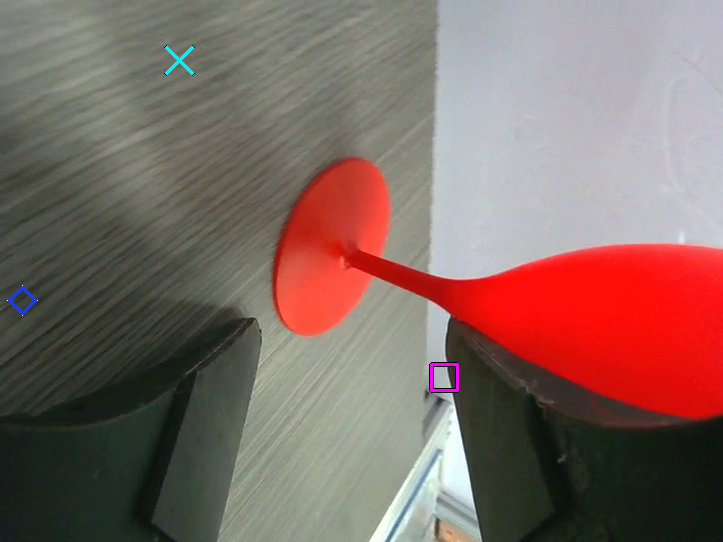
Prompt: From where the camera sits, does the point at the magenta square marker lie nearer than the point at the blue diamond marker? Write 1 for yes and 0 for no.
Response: 0

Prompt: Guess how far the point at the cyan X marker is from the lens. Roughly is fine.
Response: Relative to the camera, the point at the cyan X marker sits at a depth of 95mm.

